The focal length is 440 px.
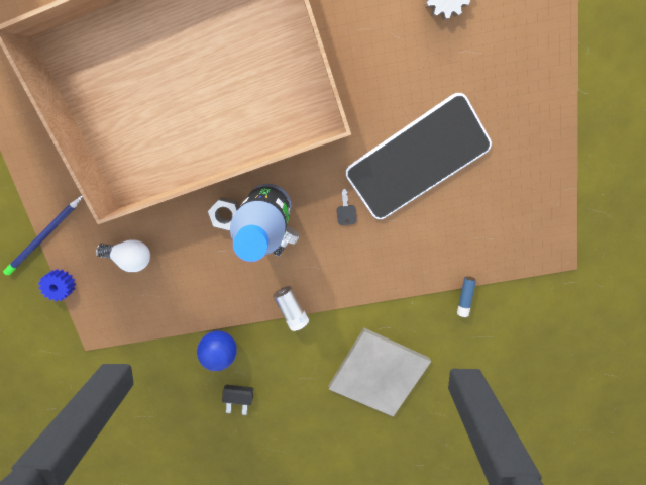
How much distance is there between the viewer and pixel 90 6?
1.412 ft

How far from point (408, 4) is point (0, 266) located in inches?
22.26

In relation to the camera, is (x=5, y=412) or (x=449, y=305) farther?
(x=5, y=412)

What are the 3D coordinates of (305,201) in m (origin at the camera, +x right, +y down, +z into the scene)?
(-0.021, -0.048, 0.514)

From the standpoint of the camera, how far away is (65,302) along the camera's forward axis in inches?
21.96

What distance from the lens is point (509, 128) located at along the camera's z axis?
0.486 metres

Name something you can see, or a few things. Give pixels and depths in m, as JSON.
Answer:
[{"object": "battery", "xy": [291, 308], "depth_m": 0.532}, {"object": "key", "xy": [346, 211], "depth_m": 0.515}, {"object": "phone", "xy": [419, 157], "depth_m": 0.489}, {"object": "bolt", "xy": [289, 236], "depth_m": 0.504}, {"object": "bulb", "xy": [126, 255], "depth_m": 0.497}, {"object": "bin", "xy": [173, 91], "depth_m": 0.471}]

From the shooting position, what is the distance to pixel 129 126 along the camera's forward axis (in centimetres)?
48.3

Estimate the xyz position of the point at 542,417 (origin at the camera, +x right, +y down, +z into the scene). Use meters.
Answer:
(0.310, 0.247, 0.620)

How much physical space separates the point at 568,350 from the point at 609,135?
0.278 metres

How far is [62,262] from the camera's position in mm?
539

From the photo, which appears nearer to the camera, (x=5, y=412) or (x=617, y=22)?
(x=617, y=22)

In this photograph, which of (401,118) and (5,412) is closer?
(401,118)

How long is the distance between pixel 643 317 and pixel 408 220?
1.112 feet

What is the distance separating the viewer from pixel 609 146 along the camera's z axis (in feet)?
1.623

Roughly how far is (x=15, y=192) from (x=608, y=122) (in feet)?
2.231

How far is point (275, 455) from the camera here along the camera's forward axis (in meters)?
0.642

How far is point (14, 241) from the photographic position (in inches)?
20.99
